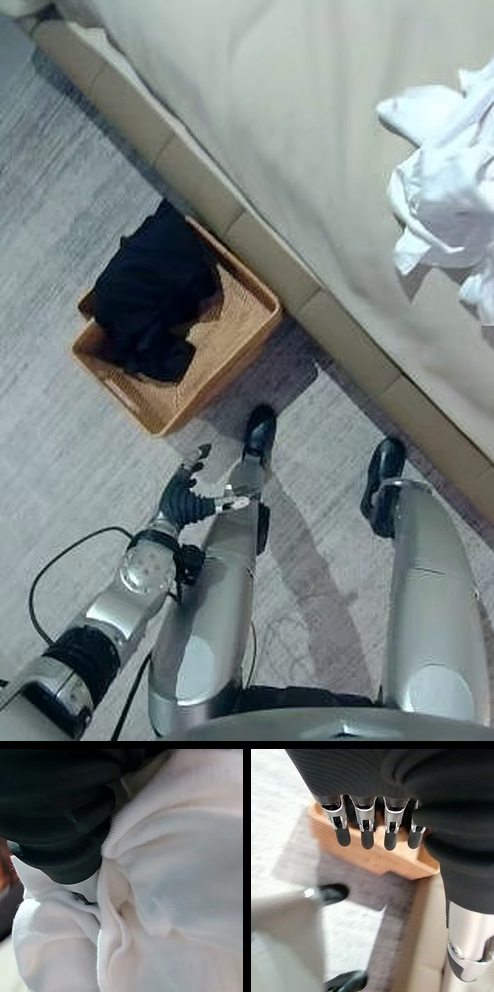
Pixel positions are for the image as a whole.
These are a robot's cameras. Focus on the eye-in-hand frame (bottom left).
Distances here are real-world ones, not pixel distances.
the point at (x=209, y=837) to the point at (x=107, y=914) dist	2.1 in
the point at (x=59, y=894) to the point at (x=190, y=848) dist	3.0 in
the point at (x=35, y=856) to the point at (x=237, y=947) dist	3.6 in
